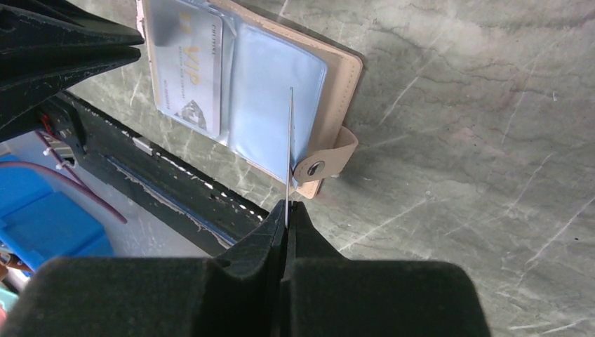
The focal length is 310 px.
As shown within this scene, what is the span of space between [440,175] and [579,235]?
0.065m

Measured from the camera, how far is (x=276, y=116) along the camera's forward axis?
0.616ft

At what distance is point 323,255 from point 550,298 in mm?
160

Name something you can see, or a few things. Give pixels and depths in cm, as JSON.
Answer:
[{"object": "thin card", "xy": [289, 140], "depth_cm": 17.7}]

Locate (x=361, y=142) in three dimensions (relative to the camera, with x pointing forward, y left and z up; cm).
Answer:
(17.5, -3.4, 1.4)

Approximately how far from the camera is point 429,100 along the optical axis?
0.143 meters

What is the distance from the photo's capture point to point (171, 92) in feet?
0.731

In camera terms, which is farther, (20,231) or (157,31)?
(20,231)

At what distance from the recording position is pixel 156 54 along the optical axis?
0.209m

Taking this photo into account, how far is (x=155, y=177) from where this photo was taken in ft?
1.114

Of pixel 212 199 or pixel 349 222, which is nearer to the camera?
pixel 349 222

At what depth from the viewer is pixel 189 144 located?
271mm

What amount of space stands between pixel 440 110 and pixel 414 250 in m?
0.096

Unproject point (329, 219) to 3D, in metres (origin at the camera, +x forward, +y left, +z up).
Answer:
(0.223, -0.019, -0.038)

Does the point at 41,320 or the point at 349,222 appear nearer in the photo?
the point at 41,320

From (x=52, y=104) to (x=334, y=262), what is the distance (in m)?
0.456

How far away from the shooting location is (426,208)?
175 mm

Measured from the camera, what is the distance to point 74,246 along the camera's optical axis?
0.516 m
